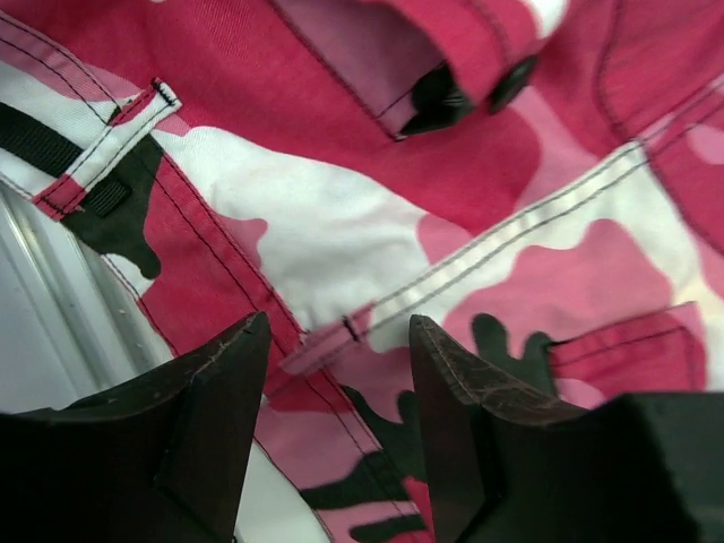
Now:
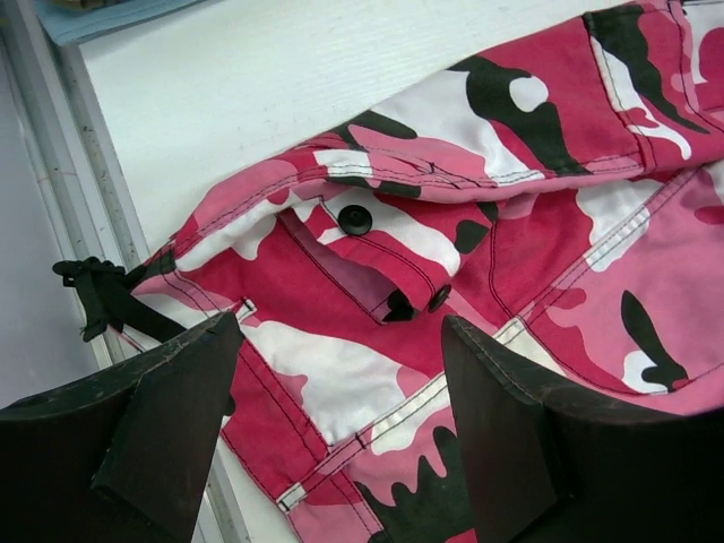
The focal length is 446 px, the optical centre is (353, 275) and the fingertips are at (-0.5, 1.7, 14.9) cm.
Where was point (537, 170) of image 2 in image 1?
out of view
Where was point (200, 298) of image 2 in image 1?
[76, 76]
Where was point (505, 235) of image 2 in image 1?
out of view
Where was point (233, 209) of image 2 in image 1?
out of view
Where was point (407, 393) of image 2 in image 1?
[433, 257]
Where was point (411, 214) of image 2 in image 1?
out of view
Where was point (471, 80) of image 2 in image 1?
out of view
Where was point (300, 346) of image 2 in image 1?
[256, 172]
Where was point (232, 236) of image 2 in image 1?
out of view
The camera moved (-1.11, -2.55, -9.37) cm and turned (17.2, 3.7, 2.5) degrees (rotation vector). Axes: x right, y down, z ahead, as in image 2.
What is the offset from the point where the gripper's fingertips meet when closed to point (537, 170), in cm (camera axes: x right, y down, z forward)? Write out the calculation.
Match in image 1: out of view, so can't triangulate
Depth by eye: about 23.3 cm
Right of the camera = (x - centre x) * depth / focal length = (537 - 353) * 23.3 / 446 = 9.6 cm
Down from the camera = (y - centre y) * depth / focal length = (170 - 275) * 23.3 / 446 = -5.5 cm
Offset = (right, down, depth) - fingertips = (9.6, -5.5, 23.3) - (-0.5, 1.7, 14.9) = (10.1, -7.2, 8.4) cm
Would the fingertips close on that exact spot? no
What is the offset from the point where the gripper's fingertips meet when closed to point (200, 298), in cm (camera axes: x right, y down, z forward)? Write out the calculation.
Match in image 1: (76, 76)
Lens distortion: small
Corrected for the turn = (76, 76) rotated by (-17.2, -3.7, -2.5) degrees = (53, 229)
Disparity in x = 53 - 200 = -147 px
Pixels from centre = 53 - 353 = -300 px
Depth = (focal length * move right - pixels from centre * move ahead) / disparity = (446 * (-1.11) - (-300) * (-9.37)) / (-147) = (-495.06 - 2811) / (-147) = -3306.06 / (-147) = 22.5 cm
Right of the camera = (x - centre x) * depth / focal length = (200 - 353) * 22.5 / 446 = -7.7 cm
Down from the camera = (y - centre y) * depth / focal length = (298 - 275) * 22.5 / 446 = 1.2 cm
Offset = (right, down, depth) - fingertips = (-7.7, 1.2, 22.5) - (-0.5, 1.7, 14.9) = (-7.2, -0.5, 7.6) cm
Would the fingertips close on that exact spot? no
